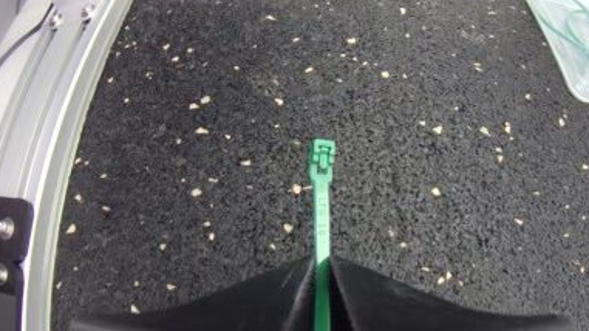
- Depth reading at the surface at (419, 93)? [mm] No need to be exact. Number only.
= 209
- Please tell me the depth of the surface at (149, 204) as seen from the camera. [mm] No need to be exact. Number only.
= 194
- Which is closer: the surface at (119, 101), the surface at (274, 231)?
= surface at (274, 231)
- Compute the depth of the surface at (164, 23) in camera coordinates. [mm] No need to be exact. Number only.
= 256
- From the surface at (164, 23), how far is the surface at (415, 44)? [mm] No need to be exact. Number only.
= 195
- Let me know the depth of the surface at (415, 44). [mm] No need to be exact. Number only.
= 226
